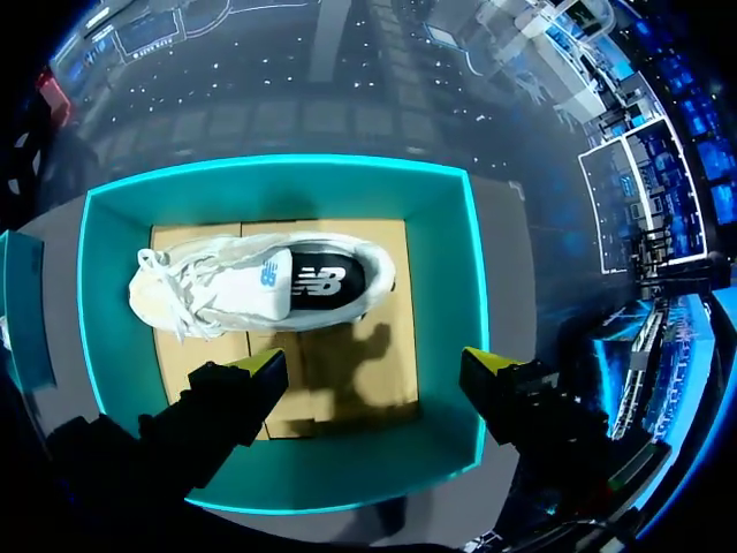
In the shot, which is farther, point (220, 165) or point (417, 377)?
point (417, 377)

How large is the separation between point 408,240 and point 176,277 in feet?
0.89

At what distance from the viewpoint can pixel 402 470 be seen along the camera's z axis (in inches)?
7.28

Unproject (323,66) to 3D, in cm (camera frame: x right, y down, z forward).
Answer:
(-9.3, -36.5, 33.0)

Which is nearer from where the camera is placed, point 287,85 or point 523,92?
point 287,85

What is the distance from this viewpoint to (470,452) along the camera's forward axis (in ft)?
0.60

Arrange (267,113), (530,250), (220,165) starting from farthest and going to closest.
1. (530,250)
2. (267,113)
3. (220,165)

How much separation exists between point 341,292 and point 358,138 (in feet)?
0.77

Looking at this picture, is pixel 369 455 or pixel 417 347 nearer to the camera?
pixel 369 455

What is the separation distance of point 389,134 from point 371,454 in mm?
448

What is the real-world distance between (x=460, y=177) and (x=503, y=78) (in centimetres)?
65.9

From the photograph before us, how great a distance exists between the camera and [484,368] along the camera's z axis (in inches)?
3.47

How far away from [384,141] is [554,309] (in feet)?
1.61

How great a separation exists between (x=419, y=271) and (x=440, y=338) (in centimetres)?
8.6

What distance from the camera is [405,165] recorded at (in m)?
0.18

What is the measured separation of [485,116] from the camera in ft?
1.42

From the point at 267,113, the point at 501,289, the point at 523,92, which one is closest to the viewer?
the point at 267,113

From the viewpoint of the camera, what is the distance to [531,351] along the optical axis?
388 millimetres

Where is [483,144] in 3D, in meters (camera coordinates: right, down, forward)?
(0.219, -0.242, 0.411)

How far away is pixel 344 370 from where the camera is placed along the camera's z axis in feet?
0.92

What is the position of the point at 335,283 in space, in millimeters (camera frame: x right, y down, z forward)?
(-39, 19, 249)

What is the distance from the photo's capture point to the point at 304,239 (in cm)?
20.1

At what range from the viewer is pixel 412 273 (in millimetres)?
313
